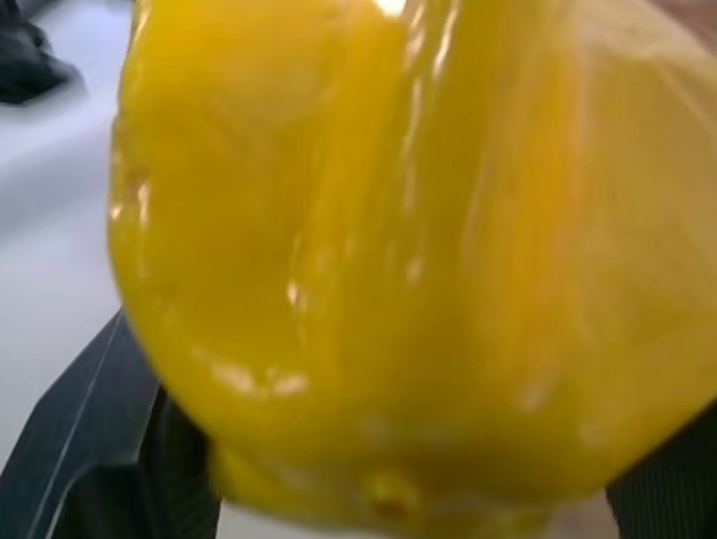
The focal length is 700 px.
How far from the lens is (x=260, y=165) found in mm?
56

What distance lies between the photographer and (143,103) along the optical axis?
0.187ft

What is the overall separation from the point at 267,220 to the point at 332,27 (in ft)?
0.056

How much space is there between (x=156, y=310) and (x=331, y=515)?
2.5 cm

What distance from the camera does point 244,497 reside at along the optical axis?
6.7 centimetres

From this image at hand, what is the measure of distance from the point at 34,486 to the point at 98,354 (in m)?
0.014

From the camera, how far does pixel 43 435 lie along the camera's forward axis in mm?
62

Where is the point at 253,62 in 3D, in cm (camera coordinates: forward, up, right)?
(5.7, 1.7, -0.9)

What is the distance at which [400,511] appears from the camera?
2.44 inches

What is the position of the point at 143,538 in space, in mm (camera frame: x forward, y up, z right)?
(65, -25, -20)

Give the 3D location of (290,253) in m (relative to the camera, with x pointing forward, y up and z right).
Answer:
(0.057, 0.001, -0.006)

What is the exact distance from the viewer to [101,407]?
2.50 inches

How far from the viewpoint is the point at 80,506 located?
0.195 ft

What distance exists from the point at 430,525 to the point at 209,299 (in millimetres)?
29

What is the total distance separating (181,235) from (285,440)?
19 mm

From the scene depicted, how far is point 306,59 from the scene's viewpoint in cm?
5.7

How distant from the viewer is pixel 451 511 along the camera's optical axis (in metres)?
0.064

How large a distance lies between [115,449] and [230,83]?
3.3 cm
